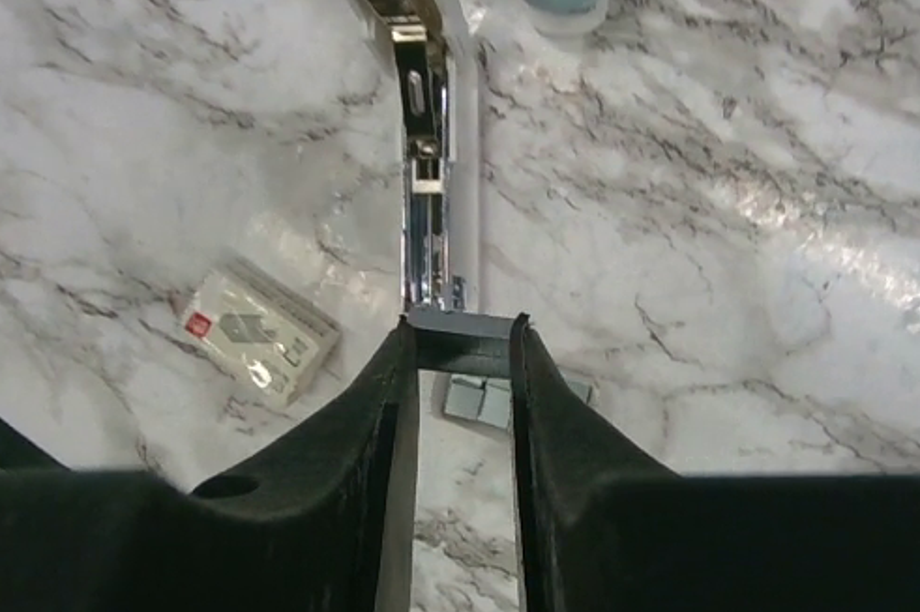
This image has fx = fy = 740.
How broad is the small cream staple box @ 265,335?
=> About 3.8 centimeters.
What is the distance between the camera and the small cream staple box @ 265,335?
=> About 28.0 centimeters.
